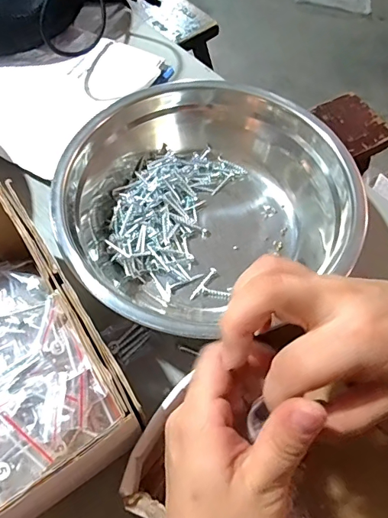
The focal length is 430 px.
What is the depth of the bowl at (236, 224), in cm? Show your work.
Edges: (50, 212), (369, 212)
Physical size ~ 30.4 cm
Size in the image = 369 - 50 = 319 px
Distance = focal length * physical size / size in the image = 430 * 30.4 / 319 = 41.0 cm
